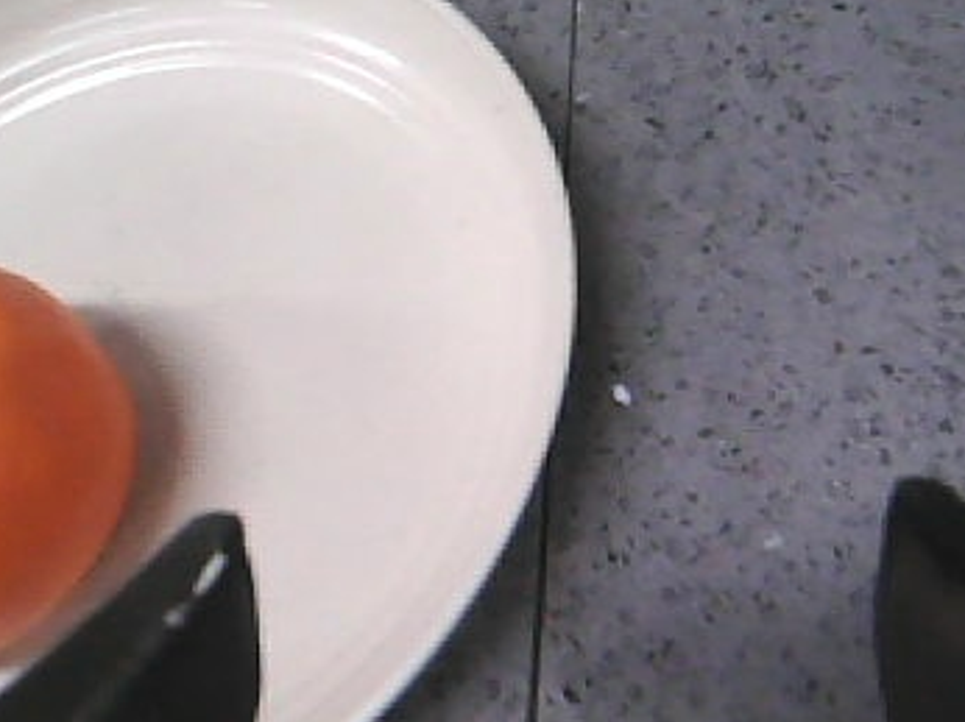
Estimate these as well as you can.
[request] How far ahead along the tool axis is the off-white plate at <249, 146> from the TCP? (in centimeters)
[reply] around 19.5 cm
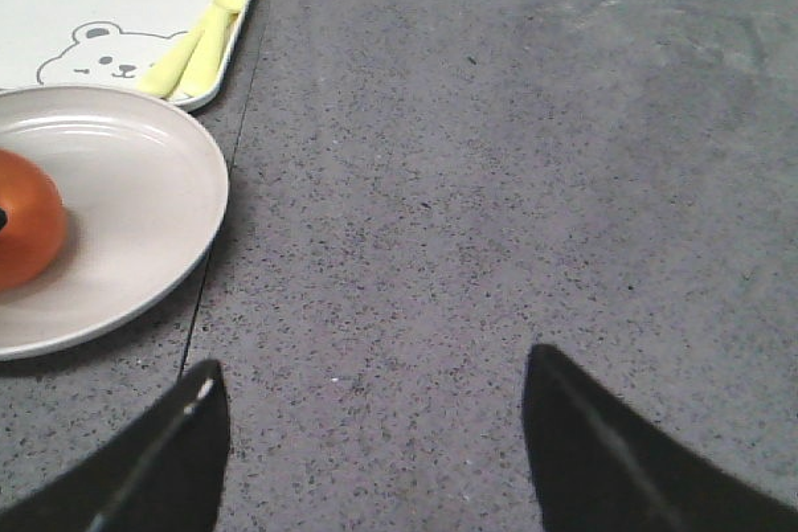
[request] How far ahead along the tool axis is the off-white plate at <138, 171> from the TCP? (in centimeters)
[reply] around 28.5 cm
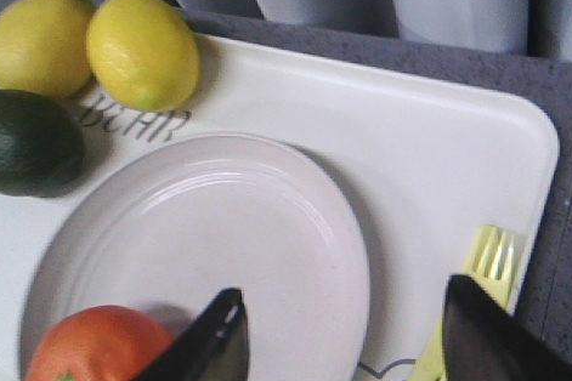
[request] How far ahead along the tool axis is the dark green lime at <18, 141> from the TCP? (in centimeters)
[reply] around 23.1 cm
